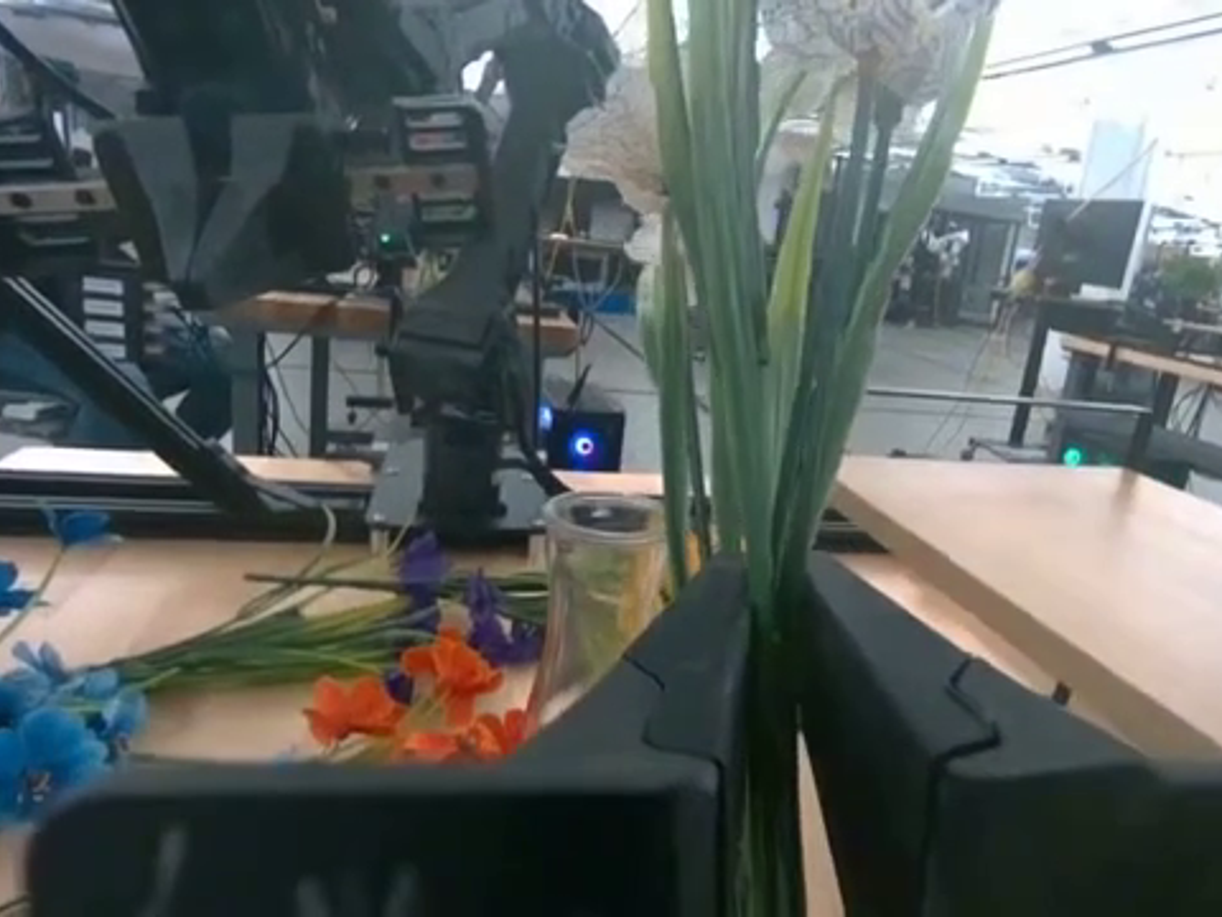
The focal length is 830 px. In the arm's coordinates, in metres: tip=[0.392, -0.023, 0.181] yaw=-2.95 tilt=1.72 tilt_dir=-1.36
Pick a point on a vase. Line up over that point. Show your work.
Vase: at (607, 526)
Where the gripper would land: (784, 598)
Gap right in the image: about -0.040 m
Gap up in the image: about 0.184 m
Image right, in the arm's axes = (cos(yaw), sin(yaw)) = (cos(-2.95), sin(-2.95)) = (-0.982, -0.190)
Image up, in the arm's axes = (-sin(yaw), cos(yaw)) = (0.190, -0.982)
Move = gap right * image right + gap up * image up = -0.040 * (-0.982, -0.190) + 0.184 * (0.190, -0.982) = (0.074, -0.173) m
Goal = tip + move = (0.392, -0.023) + (0.074, -0.173) = (0.466, -0.196) m
Distance to move = sqrt(0.074^2 + (-0.173)^2) = 0.188 m
Lined up already (within 0.02 m)? 0.188 >= 0.02, so no
